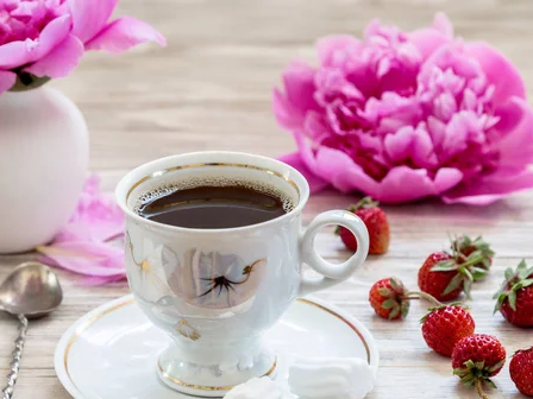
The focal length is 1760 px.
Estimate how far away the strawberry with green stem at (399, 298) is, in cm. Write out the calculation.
Edge pixels: (375, 282), (433, 309)
Real size ≈ 2.9 cm
Size in the image = √((433 − 375)² + (309 − 282)²) = 64 px
Depth = focal length × real size / size in the image = 1760 × 2.9 / 64 = 79.8 cm
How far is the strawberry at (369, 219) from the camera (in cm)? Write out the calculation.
Edge pixels: (369, 197), (369, 254)
Real size ≈ 2.9 cm
Size in the image = 254 − 197 = 57 px
Depth = focal length × real size / size in the image = 1760 × 2.9 / 57 = 89.5 cm
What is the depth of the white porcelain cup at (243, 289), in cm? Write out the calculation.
Edge pixels: (125, 251), (368, 251)
Real size ≈ 10.0 cm
Size in the image = 368 − 125 = 243 px
Depth = focal length × real size / size in the image = 1760 × 10.0 / 243 = 72.4 cm
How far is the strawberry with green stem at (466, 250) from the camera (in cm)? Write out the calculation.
Edge pixels: (453, 238), (491, 266)
Real size ≈ 2.3 cm
Size in the image = √((491 − 453)² + (266 − 238)²) = 47 px
Depth = focal length × real size / size in the image = 1760 × 2.3 / 47 = 86.1 cm
